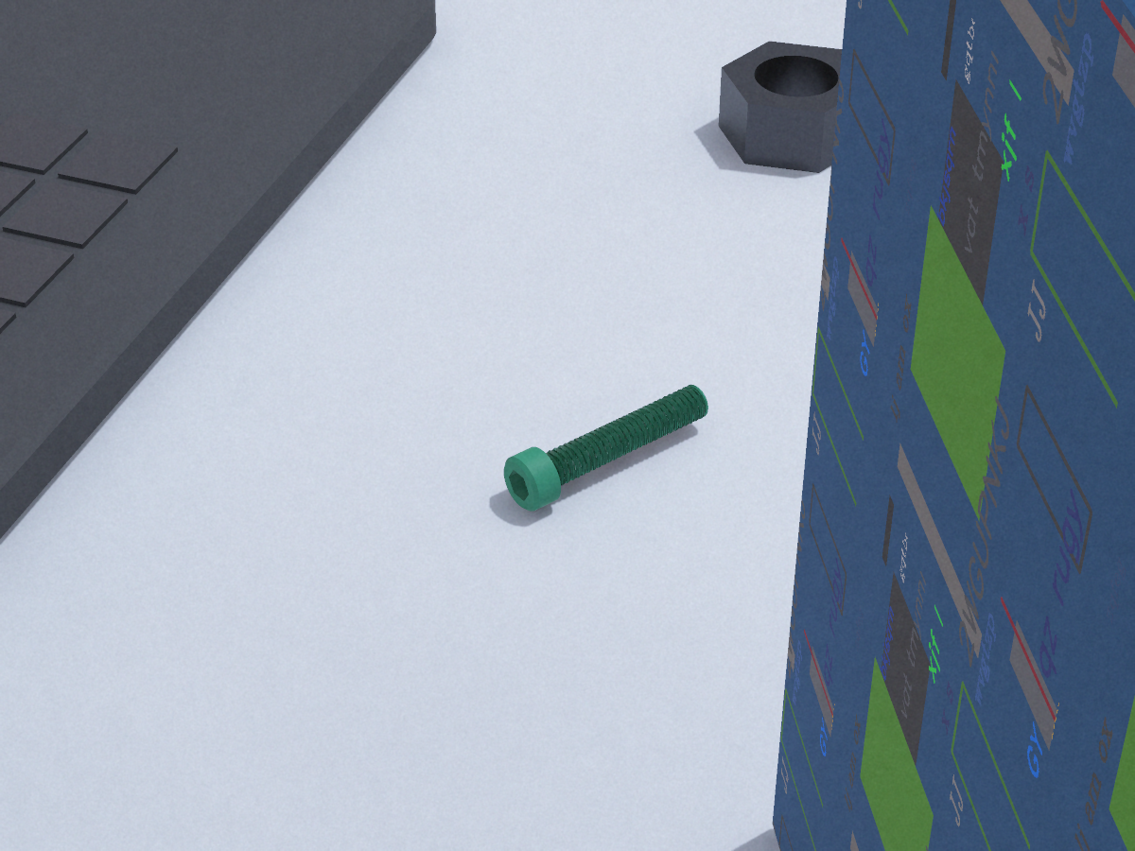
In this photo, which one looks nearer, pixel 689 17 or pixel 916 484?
pixel 916 484

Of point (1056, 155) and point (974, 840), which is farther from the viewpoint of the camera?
point (974, 840)

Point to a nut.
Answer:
(781, 105)

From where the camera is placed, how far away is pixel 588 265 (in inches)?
15.99

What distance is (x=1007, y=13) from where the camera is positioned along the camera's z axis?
0.175m

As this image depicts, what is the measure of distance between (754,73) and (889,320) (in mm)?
225

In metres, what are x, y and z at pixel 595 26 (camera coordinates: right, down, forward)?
(0.006, -0.086, 0.478)

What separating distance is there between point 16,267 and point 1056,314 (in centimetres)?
25.0

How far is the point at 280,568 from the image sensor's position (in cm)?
34.1

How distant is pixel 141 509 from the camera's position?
1.153ft

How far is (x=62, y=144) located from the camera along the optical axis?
0.414 m

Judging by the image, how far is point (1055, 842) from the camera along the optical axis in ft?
0.596

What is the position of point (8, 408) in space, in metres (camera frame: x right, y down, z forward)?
(-0.088, -0.003, 0.352)

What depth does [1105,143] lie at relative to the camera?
157mm

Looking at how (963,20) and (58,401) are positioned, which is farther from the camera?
(58,401)

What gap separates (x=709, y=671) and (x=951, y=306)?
0.135m

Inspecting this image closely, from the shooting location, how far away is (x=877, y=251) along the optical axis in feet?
0.723

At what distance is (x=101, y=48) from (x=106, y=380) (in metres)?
0.107
